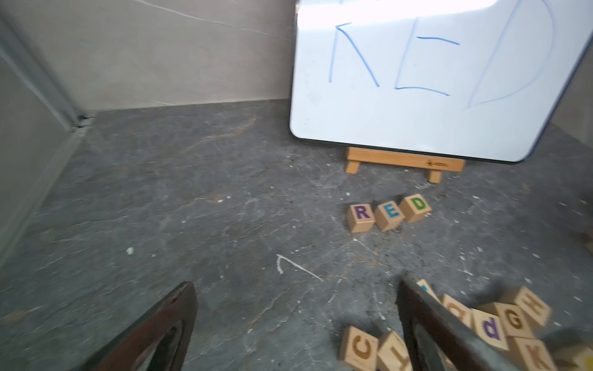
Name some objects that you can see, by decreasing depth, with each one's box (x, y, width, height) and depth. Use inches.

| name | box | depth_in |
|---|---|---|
| wooden stand | [346, 147, 119, 36] | 13.9 |
| whiteboard | [290, 0, 303, 162] | 12.6 |
| wooden letter block | [399, 194, 33, 29] | 12.6 |
| wooden letter block | [374, 201, 30, 31] | 12.1 |
| wooden letter block | [347, 204, 28, 29] | 12.0 |
| wooden letter block | [500, 286, 52, 42] | 9.7 |
| wooden letter block | [440, 294, 32, 34] | 9.3 |
| wooden letter block | [478, 303, 57, 36] | 9.3 |
| wooden letter block | [471, 309, 38, 42] | 9.1 |
| wooden letter block | [508, 337, 49, 34] | 8.7 |
| wooden letter block | [339, 326, 40, 45] | 8.3 |
| wooden letter block | [377, 332, 35, 39] | 8.2 |

